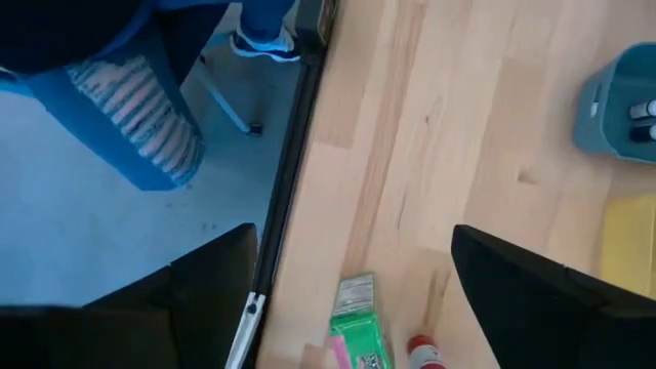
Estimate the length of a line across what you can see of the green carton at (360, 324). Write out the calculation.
Real size ~ 4.1 cm
Edges: (331, 332), (381, 320)
Size in the image = sqrt((381 - 331)**2 + (332 - 320)**2) = 51 px
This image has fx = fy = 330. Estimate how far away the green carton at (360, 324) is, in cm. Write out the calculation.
Depth = focal length * real size / size in the image = 330 * 4.1 / 51 = 26.5 cm
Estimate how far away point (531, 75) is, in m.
0.363
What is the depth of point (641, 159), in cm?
32.1
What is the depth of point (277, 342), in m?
0.398
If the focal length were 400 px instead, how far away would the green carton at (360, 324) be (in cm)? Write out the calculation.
Depth = focal length * real size / size in the image = 400 * 4.1 / 51 = 32.2 cm
